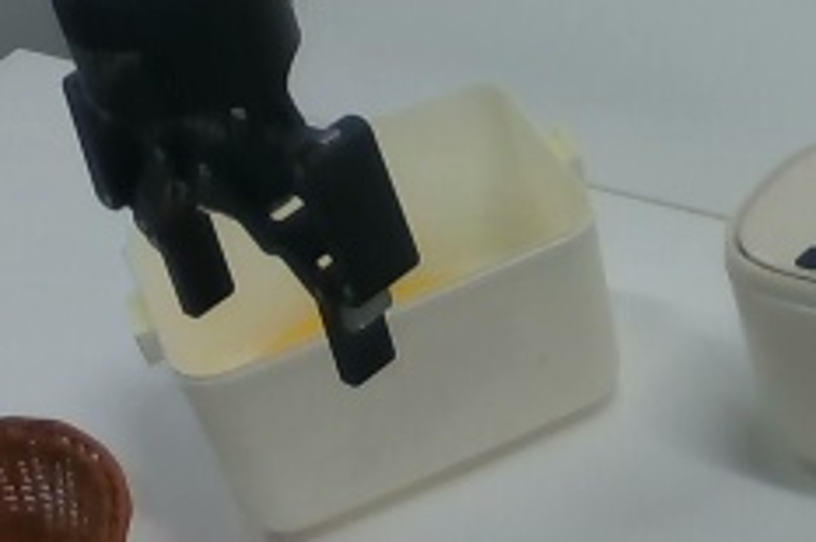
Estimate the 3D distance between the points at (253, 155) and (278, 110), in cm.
1.7
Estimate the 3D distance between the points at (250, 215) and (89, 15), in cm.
8.8
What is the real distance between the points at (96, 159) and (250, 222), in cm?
9.7
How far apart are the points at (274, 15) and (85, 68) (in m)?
0.064
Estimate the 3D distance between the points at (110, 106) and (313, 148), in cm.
7.1
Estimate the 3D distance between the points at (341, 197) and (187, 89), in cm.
6.1
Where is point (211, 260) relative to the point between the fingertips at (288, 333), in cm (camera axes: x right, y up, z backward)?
-3.2, 2.6, -2.3
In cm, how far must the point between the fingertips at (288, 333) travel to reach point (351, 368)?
5.1
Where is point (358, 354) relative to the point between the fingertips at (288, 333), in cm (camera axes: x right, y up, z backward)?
3.0, -0.3, 4.5
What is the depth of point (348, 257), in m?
0.693
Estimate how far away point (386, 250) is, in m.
0.713
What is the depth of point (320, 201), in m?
0.686
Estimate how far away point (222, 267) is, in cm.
80.8
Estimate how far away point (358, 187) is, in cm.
69.9
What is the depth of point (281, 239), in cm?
71.4
